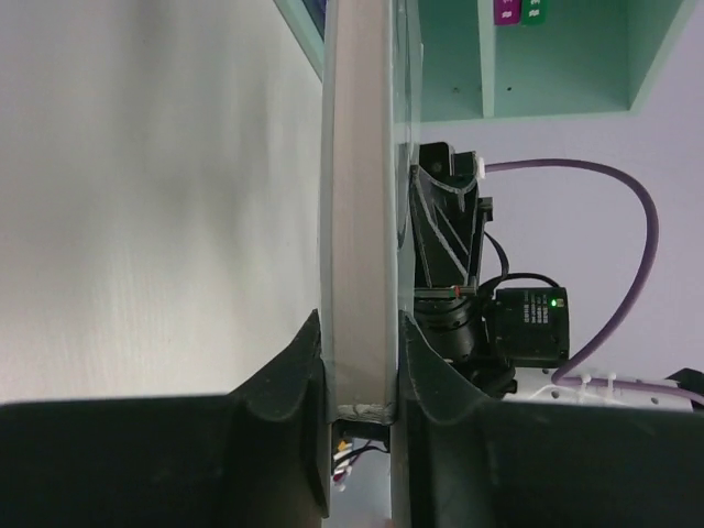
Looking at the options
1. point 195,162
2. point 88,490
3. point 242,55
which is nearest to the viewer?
point 88,490

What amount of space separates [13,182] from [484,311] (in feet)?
0.995

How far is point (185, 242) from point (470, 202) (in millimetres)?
197

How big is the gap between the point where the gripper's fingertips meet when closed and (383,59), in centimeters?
8.3

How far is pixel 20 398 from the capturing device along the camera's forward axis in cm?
19.5

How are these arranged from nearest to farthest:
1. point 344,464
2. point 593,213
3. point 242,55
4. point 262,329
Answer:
point 242,55 < point 262,329 < point 344,464 < point 593,213

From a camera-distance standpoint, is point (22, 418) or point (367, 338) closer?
point (22, 418)

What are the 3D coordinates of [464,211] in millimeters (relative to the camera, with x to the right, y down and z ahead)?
(73, -36, 291)

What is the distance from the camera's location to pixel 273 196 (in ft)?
1.318

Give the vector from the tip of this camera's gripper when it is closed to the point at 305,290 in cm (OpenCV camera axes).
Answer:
(-5.9, 1.0, 33.2)

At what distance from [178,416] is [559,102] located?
0.579m

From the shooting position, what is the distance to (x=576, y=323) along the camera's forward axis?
75.6 cm

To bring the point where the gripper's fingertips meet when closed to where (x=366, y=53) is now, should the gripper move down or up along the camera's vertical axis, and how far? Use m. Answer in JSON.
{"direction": "up", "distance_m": 0.070}

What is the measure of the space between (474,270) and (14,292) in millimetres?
244

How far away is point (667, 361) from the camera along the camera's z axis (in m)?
0.724

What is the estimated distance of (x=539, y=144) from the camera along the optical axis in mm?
736

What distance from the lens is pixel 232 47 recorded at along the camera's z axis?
33.1cm

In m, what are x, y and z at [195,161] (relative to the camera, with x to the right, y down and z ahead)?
(-0.113, -0.072, 0.297)

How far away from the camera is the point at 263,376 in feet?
0.286

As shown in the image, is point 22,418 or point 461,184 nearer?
point 22,418

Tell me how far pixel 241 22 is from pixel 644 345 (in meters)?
0.782

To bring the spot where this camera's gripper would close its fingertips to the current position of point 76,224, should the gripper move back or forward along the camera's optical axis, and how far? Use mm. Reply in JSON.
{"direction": "forward", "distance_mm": 67}

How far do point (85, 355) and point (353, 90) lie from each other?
0.208 metres

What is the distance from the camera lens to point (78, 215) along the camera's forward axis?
0.217 m

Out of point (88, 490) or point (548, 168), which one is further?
point (548, 168)

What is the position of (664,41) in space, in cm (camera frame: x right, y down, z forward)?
(28.4, -20.6, 39.3)

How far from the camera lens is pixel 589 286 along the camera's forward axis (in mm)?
743
